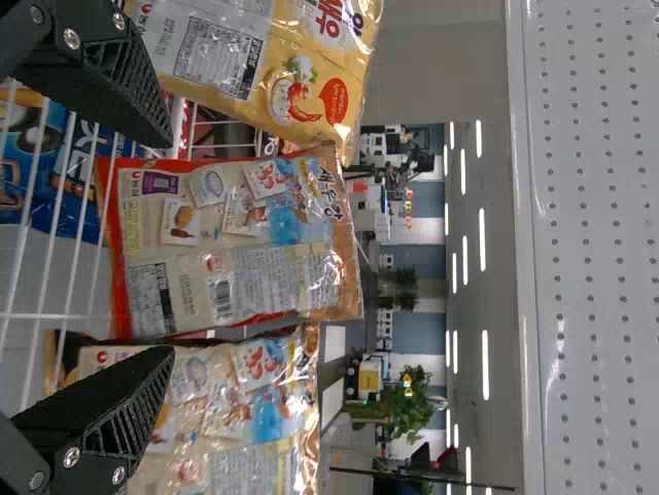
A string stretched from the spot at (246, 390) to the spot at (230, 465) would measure 5.6 cm.
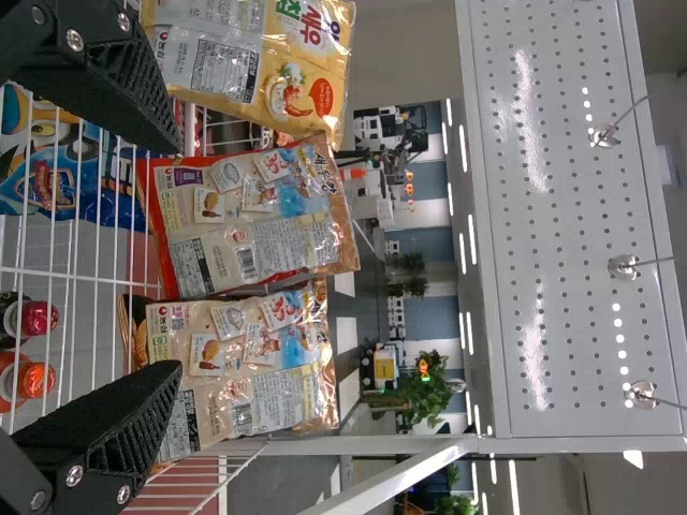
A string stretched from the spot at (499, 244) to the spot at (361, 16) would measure 176.8 cm.
